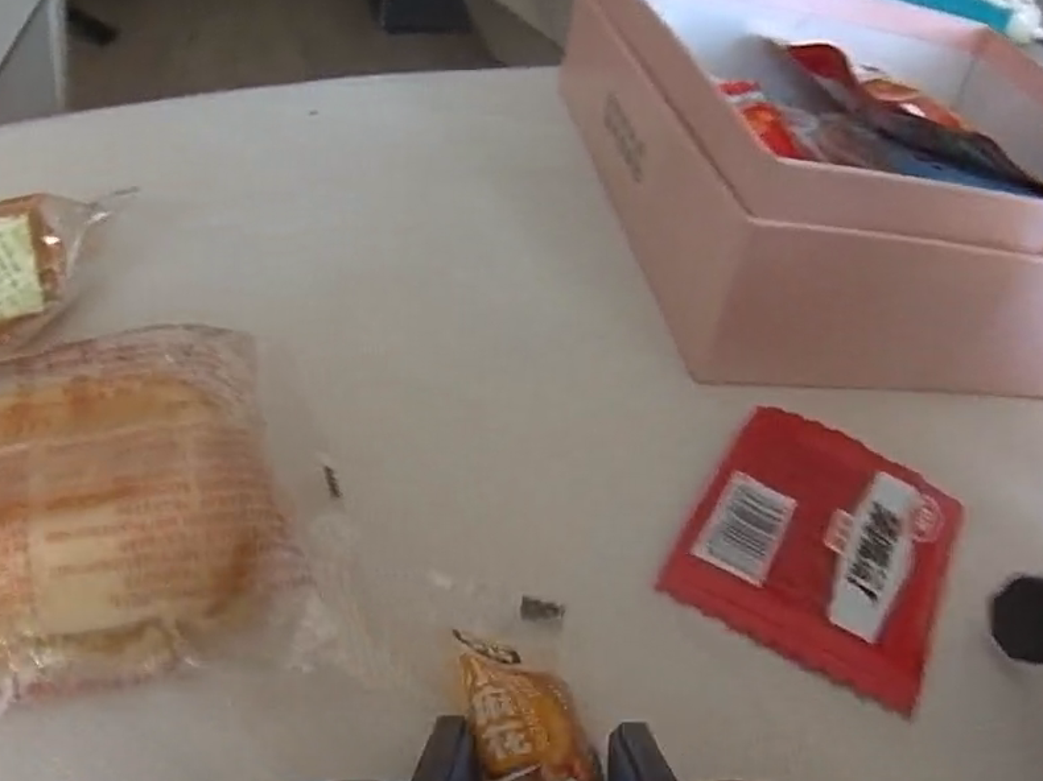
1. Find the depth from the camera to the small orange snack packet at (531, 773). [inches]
Roughly 5 in.
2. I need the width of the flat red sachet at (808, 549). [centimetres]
Somewhere near 6 cm.
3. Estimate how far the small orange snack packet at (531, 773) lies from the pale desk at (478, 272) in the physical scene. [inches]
They're about 7 in apart.
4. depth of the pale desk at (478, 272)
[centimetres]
Roughly 28 cm.
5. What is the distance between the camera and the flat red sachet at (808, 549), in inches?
8 in, roughly.
